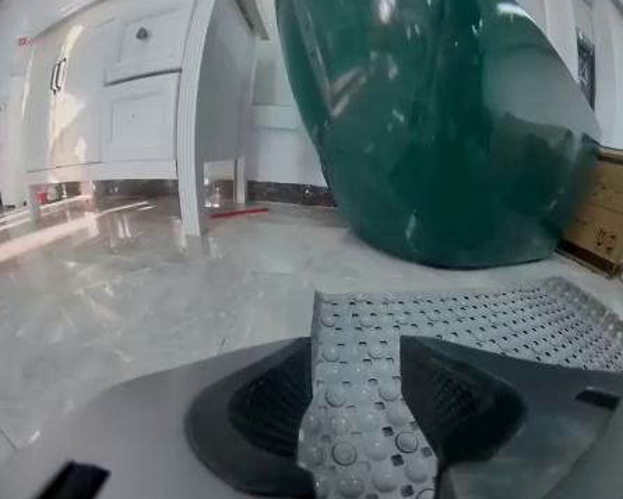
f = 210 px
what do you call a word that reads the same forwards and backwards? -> it's called a palindrome, like "level".
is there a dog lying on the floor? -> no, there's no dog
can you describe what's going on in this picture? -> a gripper with dark, ridged fingertips is reaching toward a bumpy mat on a shiny tiled floor. behind it there's a big glossy green object, with a white cabinet on legs to the left and part of a cardboard box on the right.
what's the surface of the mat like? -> it's covered in round raised bumps with small square holes between them.
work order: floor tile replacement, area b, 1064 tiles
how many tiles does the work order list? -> 1064 tiles
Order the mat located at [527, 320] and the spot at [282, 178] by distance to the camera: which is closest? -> The mat located at [527, 320]
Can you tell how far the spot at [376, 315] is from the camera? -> 12.2 inches
